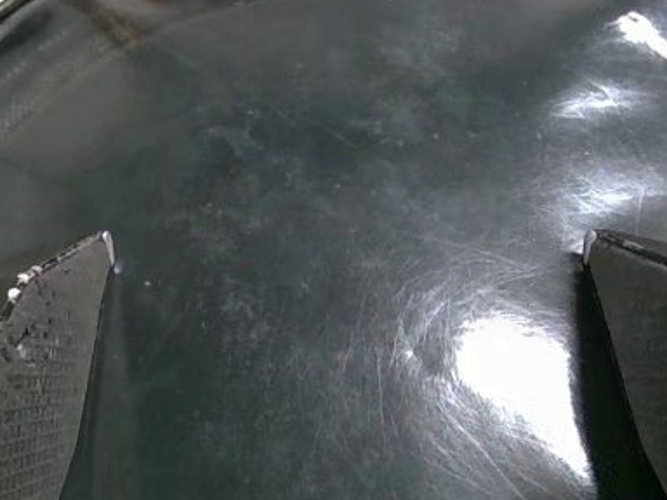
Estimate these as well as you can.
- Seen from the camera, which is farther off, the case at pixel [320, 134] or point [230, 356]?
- The case at pixel [320, 134] lies farther out.
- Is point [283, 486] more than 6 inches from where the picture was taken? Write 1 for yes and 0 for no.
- 0
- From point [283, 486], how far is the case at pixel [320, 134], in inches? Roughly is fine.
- I get 2 inches.
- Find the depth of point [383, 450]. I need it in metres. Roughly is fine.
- It's about 0.09 metres away.
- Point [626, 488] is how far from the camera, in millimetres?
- Depth: 90 millimetres.
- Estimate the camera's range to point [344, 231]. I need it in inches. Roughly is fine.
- Close to 4 inches.
